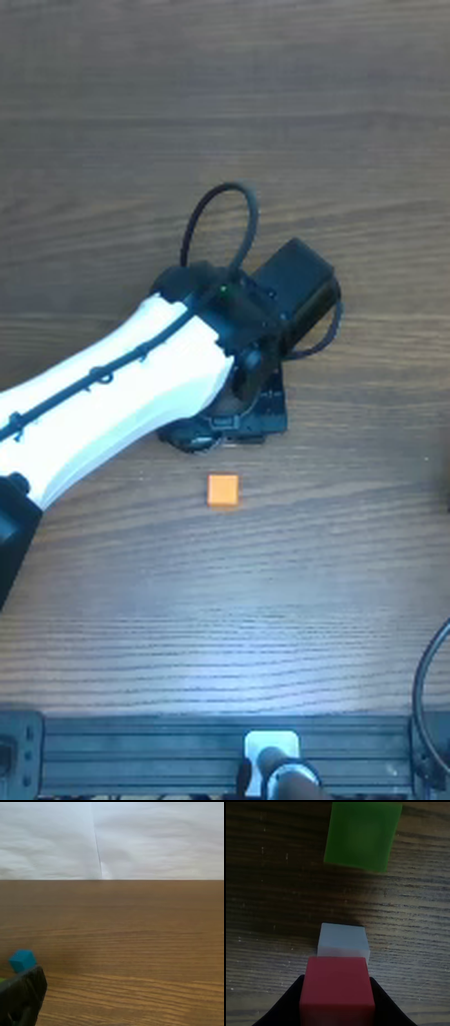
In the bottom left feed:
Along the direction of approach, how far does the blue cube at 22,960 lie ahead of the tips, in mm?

181 mm.

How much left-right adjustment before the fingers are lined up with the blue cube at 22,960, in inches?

7.8 in to the left.

